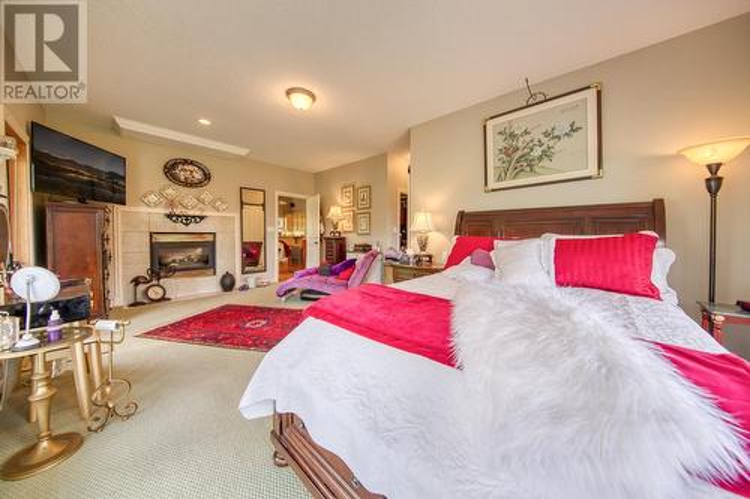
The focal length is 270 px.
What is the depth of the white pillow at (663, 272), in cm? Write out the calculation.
Edges: (663, 246), (666, 302)
True size ≈ 36.8 cm
Size in the image = √((666 - 663)² + (302 - 246)²) = 56 px
Distance from the camera = focal length · true size / size in the image = 270 · 36.8 / 56 = 177.4 cm
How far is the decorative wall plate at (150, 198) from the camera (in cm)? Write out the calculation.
Edges: (140, 199), (163, 199)
True size ≈ 36.2 cm
Size in the image = 163 - 140 = 23 px
Distance from the camera = focal length · true size / size in the image = 270 · 36.2 / 23 = 425.0 cm
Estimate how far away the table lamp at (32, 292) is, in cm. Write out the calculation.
Edges: (32, 265), (37, 344)
True size ≈ 37.0 cm
Size in the image = √((37 - 32)² + (344 - 265)²) = 79 px
Distance from the camera = focal length · true size / size in the image = 270 · 37.0 / 79 = 126.5 cm
